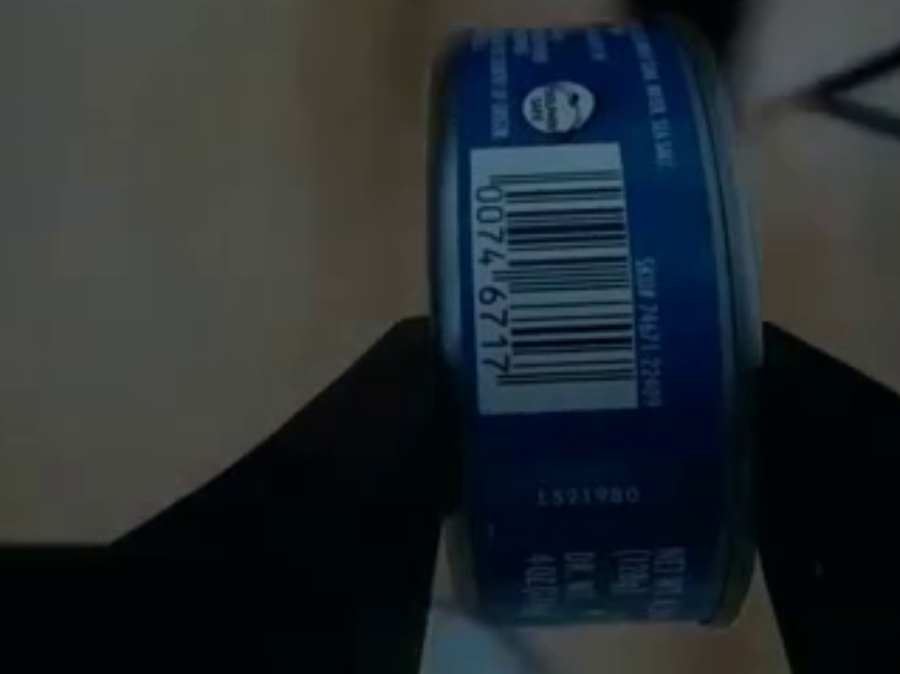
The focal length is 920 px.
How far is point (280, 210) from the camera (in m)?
0.26
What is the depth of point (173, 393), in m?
0.23
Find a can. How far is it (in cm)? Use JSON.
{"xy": [593, 280], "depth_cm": 8.8}
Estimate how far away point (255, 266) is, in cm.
25.1
